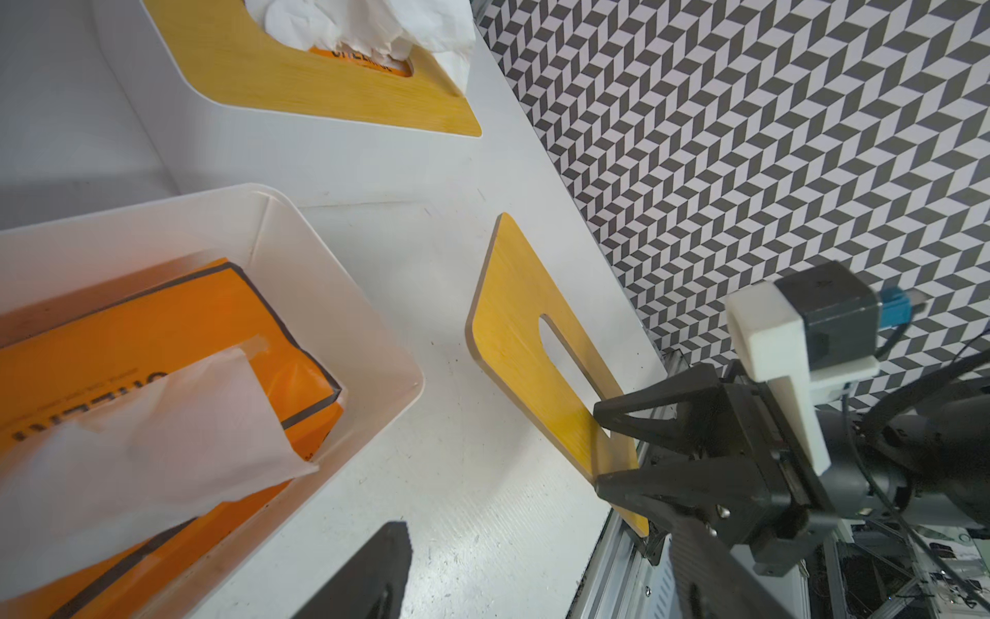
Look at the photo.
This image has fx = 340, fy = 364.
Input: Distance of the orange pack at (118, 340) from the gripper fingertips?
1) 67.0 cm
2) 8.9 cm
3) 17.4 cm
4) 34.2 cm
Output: 3)
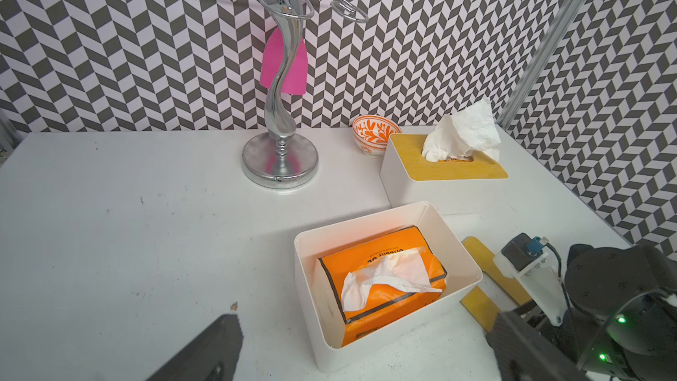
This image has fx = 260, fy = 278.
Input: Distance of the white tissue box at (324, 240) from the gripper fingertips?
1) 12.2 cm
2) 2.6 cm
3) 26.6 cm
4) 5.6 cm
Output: 3)
